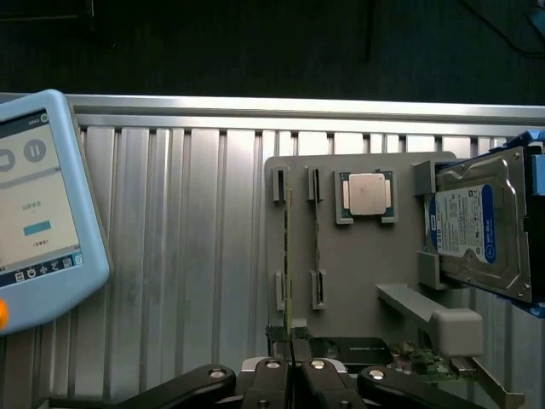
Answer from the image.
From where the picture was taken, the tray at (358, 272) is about 359 millimetres away.
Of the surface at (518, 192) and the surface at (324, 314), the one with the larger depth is the surface at (324, 314).
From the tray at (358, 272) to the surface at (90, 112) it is 349 millimetres.
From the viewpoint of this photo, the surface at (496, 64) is 1258 millimetres away.
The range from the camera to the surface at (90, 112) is 379 millimetres.
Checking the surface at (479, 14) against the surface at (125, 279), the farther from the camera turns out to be the surface at (479, 14).
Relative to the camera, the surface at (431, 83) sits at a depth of 1250 millimetres.
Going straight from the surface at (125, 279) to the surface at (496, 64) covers 1486 millimetres.
